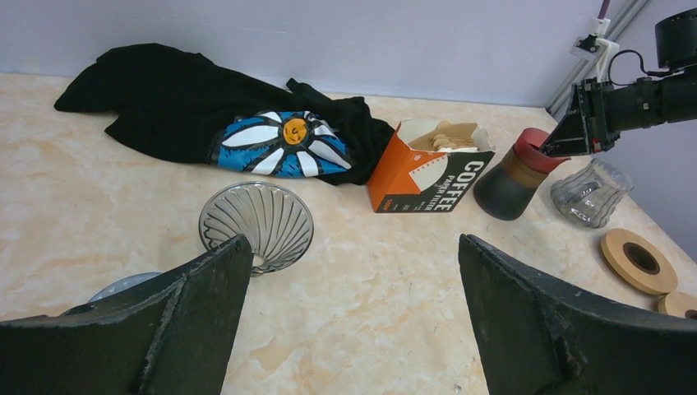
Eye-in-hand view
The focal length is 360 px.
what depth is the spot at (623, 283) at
Close to 22.2 in.
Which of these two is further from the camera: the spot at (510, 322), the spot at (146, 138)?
I think the spot at (146, 138).
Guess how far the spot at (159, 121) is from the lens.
Roughly 19.0 in.
